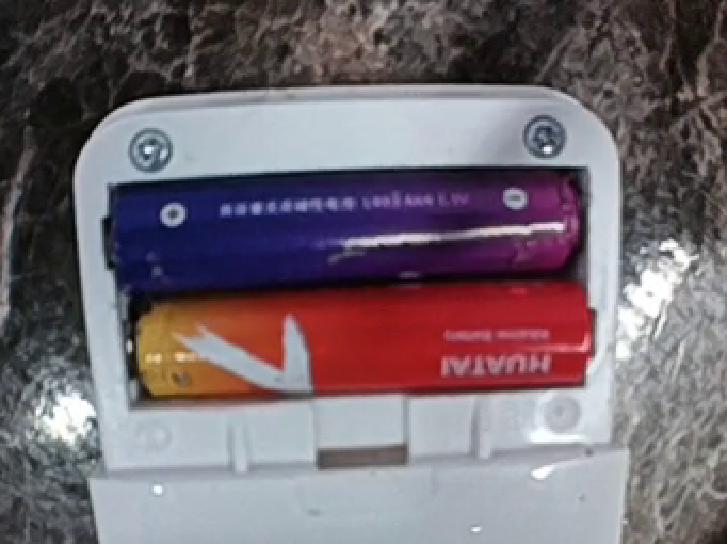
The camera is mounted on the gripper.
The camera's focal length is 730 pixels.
Operator: Turned a quarter turn clockwise, would the blue-purple battery @ 318,227 sit above the orange-red battery @ 455,338 in the picture?
Robot: Yes
Operator: After swapping the blue-purple battery @ 318,227 with the orange-red battery @ 455,338, is the orange-red battery @ 455,338 on the left or right side of the blue-purple battery @ 318,227, as seen by the camera?
Robot: Left
